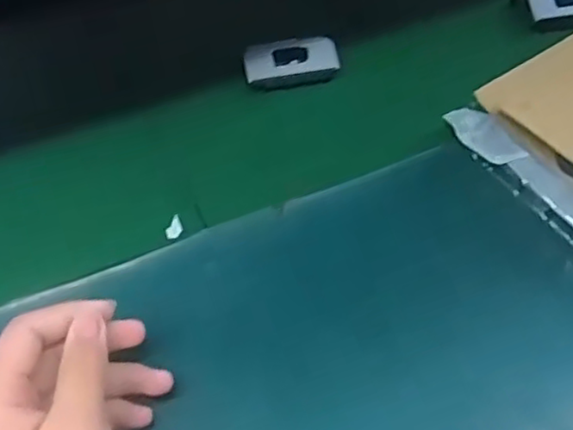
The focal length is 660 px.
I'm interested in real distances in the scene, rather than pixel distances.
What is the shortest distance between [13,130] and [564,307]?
0.591 meters

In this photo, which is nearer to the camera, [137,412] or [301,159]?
[137,412]

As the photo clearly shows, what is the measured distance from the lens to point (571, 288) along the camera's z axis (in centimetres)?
44.2

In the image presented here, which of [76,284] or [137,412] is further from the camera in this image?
[76,284]

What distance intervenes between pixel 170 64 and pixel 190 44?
35mm

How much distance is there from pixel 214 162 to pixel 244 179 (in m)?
0.033

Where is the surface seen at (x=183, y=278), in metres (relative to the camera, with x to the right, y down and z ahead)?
(-0.067, 0.040, 0.419)

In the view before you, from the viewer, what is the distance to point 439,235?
44.8cm

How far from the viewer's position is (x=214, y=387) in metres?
0.389

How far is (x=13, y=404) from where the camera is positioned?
0.979 feet

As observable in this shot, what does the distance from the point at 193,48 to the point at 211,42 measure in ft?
0.083

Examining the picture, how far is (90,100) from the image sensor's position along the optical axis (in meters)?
0.758

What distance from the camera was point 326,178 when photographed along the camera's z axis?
19.21 inches

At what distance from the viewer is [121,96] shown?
77.3 centimetres

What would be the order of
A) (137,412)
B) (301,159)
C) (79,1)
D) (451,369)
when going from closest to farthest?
1. (137,412)
2. (451,369)
3. (301,159)
4. (79,1)

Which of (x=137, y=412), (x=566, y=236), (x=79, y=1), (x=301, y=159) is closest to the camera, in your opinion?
(x=137, y=412)

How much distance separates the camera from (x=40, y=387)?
32.5 cm

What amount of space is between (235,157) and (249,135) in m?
0.025

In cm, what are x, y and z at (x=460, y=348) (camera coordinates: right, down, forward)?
(10.3, 7.9, 41.4)

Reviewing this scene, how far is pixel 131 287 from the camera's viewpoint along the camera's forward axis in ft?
1.358

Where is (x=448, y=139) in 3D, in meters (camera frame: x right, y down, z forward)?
(0.116, -0.057, 0.488)

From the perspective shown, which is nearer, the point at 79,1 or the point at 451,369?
the point at 451,369

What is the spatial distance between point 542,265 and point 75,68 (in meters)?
0.553
